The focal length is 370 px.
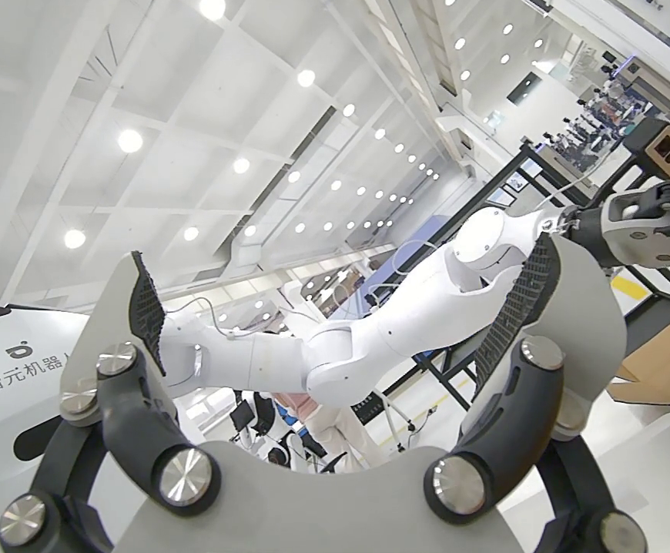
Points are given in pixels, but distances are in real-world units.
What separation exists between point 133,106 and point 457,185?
5105 millimetres

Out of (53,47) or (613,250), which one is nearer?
(613,250)

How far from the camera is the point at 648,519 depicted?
32.6cm

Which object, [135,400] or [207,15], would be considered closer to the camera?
[135,400]

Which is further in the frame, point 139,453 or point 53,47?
point 53,47

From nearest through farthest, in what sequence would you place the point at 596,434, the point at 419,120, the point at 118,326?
the point at 118,326 → the point at 596,434 → the point at 419,120

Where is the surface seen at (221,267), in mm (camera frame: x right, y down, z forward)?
(-2016, -98, 6207)

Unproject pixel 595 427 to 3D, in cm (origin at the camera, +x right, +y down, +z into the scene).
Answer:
(35.4, 21.2, 52.9)

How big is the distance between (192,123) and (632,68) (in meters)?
4.461

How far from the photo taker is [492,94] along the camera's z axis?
5.694 m

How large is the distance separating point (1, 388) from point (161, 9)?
346.9cm

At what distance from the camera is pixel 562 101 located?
5074 millimetres

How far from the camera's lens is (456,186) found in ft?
21.314

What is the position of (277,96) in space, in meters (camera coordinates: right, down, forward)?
(-0.797, -2.173, 4.371)

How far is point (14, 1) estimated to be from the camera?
2.259 metres

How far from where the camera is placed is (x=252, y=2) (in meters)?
3.308

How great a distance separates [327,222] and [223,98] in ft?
10.708

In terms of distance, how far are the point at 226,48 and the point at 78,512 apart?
4.256 metres

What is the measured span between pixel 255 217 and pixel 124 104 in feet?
9.199

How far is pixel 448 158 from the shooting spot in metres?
6.502

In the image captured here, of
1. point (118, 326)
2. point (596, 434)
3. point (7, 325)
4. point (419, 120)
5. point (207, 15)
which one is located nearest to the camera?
point (118, 326)

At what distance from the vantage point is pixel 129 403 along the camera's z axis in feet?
0.246

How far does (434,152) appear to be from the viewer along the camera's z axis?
21.600ft
